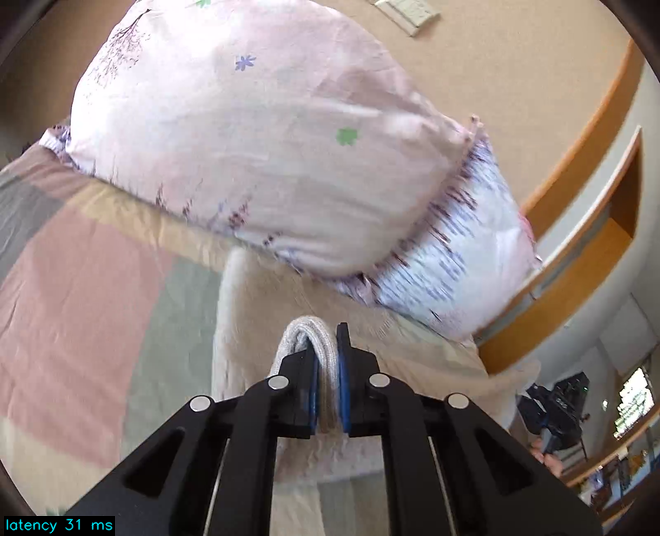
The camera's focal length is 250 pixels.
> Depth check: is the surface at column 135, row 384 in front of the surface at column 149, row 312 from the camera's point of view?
Yes.
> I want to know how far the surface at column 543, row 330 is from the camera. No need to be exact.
About 1360 mm.
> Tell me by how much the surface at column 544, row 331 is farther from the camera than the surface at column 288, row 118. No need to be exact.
About 1133 mm.
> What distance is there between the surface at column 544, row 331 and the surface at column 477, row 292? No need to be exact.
About 1598 mm.
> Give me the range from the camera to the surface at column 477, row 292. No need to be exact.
About 474 mm.
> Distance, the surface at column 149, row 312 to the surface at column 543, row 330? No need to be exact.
About 2140 mm.
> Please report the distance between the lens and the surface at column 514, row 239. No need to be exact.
About 447 mm.
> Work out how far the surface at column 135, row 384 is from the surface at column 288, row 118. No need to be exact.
About 275 mm.
